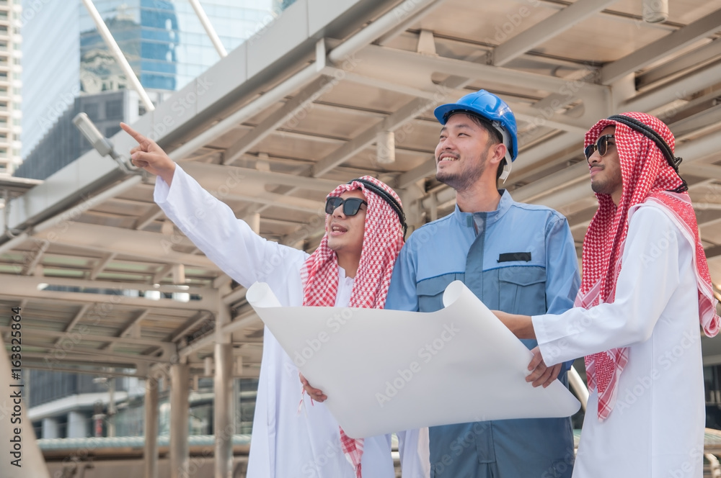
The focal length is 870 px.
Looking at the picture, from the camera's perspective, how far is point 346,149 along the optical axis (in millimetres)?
9484

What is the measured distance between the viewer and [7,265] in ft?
49.1

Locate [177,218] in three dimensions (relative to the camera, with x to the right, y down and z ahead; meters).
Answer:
(-0.66, -0.07, 3.15)

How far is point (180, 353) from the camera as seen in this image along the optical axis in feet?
75.5

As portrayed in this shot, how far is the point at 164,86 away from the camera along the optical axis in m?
19.3

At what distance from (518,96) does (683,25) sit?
1.77 meters

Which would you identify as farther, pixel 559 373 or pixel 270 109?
pixel 270 109

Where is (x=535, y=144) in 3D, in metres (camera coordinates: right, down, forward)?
(1.89, -1.03, 9.45)

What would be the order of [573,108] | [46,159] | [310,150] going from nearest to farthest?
1. [573,108]
2. [310,150]
3. [46,159]

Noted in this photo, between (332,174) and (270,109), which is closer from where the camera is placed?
(270,109)

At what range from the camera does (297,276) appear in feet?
11.1

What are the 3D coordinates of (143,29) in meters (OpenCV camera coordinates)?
(-4.57, -4.43, 18.42)

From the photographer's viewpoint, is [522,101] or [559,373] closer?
[559,373]

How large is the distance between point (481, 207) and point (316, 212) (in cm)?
802

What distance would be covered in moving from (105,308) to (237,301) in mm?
3526

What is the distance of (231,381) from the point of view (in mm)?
16844

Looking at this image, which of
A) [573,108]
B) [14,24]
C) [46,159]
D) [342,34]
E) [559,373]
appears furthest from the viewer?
[46,159]

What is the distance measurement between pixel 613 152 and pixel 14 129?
20.3m

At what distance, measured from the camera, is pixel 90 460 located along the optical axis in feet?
75.2

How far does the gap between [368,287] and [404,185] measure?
759cm

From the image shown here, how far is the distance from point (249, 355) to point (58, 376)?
38.0 meters

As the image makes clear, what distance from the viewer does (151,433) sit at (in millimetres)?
24562

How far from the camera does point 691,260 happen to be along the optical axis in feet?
7.89
